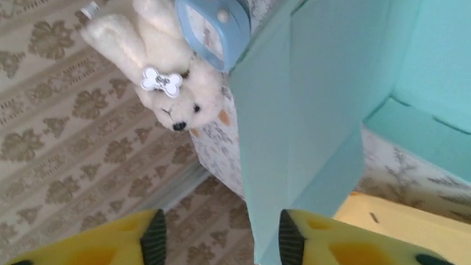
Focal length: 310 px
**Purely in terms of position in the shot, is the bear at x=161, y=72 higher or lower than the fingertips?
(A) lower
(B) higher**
(B) higher

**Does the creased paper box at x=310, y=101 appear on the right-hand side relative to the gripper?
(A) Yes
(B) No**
(A) Yes

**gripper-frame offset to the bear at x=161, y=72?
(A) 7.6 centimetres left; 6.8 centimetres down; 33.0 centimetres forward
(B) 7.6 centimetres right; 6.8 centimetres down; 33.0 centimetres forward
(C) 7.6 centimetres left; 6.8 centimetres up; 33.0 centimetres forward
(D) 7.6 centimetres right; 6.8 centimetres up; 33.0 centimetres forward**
(A) 7.6 centimetres left; 6.8 centimetres down; 33.0 centimetres forward

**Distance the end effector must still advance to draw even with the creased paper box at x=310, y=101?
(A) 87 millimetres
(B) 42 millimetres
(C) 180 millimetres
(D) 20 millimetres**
(A) 87 millimetres

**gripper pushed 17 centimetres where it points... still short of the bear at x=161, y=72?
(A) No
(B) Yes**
(B) Yes

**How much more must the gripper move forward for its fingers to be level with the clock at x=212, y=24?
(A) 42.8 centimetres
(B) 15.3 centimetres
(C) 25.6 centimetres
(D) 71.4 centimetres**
(C) 25.6 centimetres

